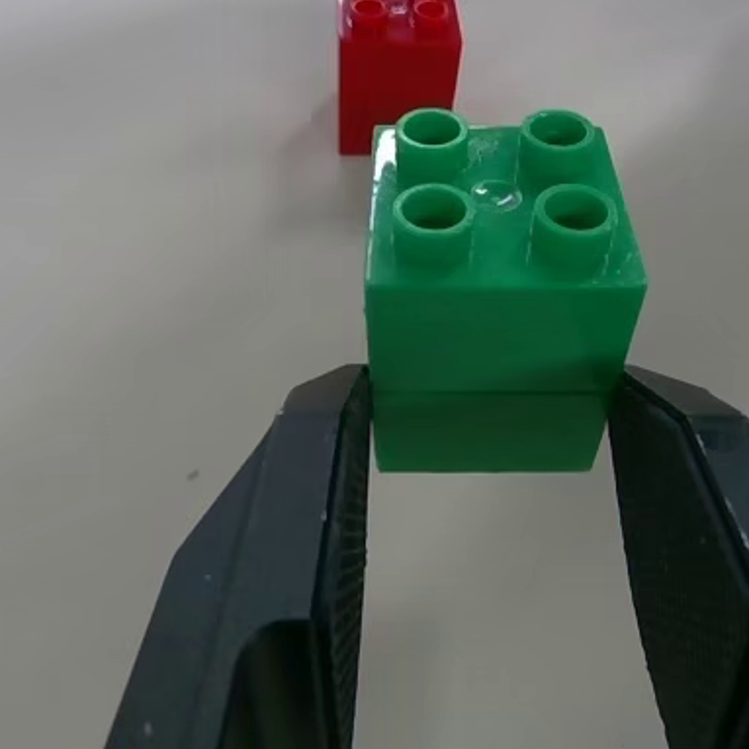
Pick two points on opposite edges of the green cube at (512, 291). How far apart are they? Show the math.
Real span ≈ 3.1 cm
Opposite edges: (366, 291), (646, 291)
Apparent span = 646 - 366 = 280 px
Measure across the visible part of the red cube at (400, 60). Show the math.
Real span ≈ 3.2 cm
Opposite edges: (339, 60), (460, 60)
Apparent span = 460 - 339 = 121 px
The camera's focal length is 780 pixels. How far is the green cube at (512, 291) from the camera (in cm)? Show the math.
Depth = focal length × real span / apparent span = 780 × 3.1 / 280 = 8.6 cm
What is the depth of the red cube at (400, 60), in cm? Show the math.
Depth = focal length × real span / apparent span = 780 × 3.2 / 121 = 20.6 cm
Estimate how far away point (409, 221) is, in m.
0.088
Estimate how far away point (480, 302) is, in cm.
8.6
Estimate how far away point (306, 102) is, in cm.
24.0
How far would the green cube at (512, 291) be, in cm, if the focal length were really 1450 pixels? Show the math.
Depth = focal length × real span / apparent span = 1450 × 3.1 / 280 = 16.1 cm
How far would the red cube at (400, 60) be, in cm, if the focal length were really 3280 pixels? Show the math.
Depth = focal length × real span / apparent span = 3280 × 3.2 / 121 = 86.7 cm
